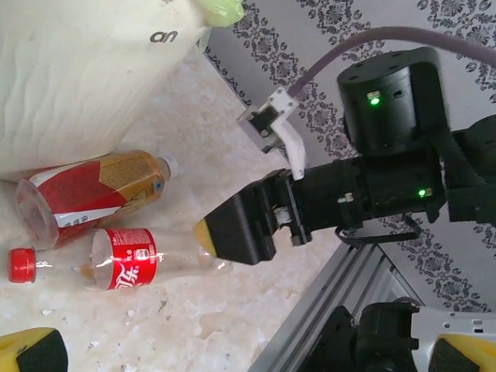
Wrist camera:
Q1. Two claims: the red cap located at (x=21, y=258) is to the left of the red-labelled bottle located at (x=110, y=259), or the red cap located at (x=21, y=258) is to the right of the red-labelled bottle located at (x=110, y=259), from the camera's view. Which direction appears in the true claim: left or right?
A1. Left.

Q2. Quick one, camera's view: which side of the red cap located at (x=21, y=258) is closer to the gripper, left or right?
A2. Right.

